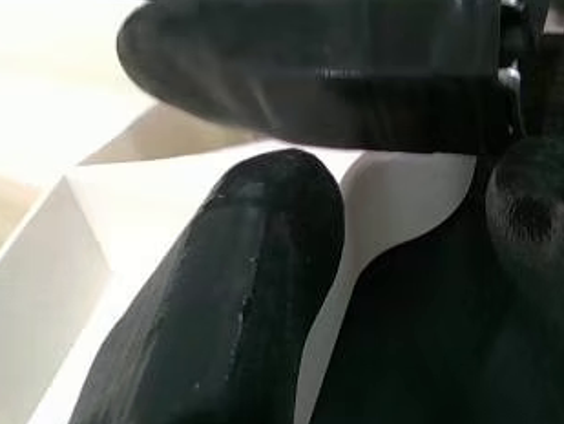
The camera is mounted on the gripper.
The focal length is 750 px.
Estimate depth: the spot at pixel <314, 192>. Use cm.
Approximately 9.7cm.
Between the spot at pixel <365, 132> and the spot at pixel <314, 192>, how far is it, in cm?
Approximately 1.3cm.
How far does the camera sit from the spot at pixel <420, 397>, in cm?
Approximately 14.4cm.
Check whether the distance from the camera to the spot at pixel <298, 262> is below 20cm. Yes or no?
Yes.
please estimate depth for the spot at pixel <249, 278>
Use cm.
Approximately 6.9cm.
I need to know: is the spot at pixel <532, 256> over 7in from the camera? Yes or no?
No.
